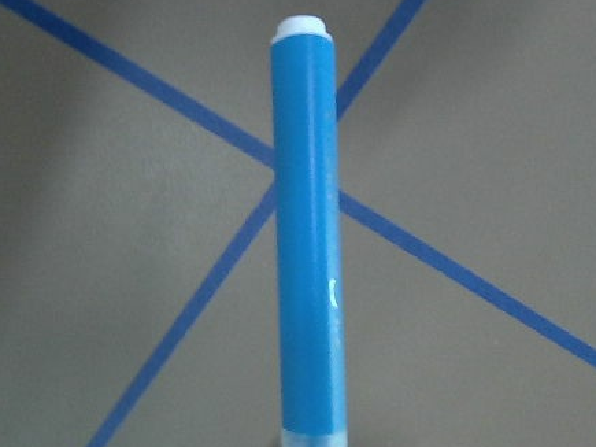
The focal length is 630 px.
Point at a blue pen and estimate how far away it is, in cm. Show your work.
Position in the image: (303, 48)
Opposite edges: (279, 285), (340, 283)
Apparent size = √((340 − 279)² + (285 − 283)²) = 61 px
Real size ≈ 1.3 cm
Depth = focal length × real size / apparent size = 630 × 1.3 / 61 = 13.4 cm
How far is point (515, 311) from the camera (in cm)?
37.1
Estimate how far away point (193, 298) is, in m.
0.366
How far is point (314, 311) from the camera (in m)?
0.134
